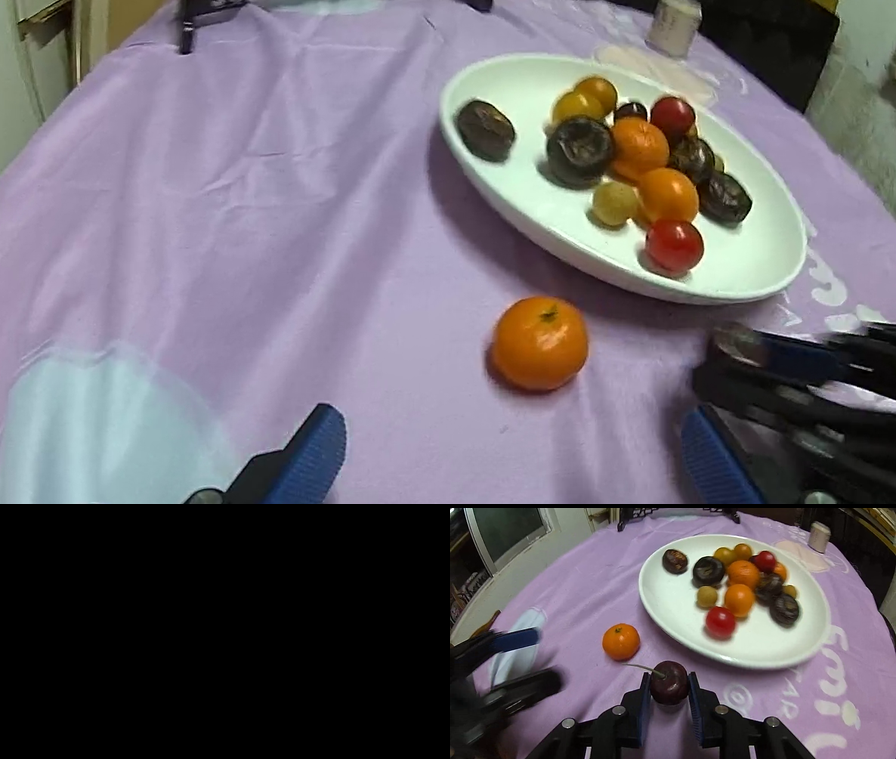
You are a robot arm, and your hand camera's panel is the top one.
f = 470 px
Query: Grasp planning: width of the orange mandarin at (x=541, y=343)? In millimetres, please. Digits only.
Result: 39
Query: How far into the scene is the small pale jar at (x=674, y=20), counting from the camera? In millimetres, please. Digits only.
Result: 551
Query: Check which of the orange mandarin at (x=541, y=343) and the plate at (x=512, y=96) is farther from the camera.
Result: plate
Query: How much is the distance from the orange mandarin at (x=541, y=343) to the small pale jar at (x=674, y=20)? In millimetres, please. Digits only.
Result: 585
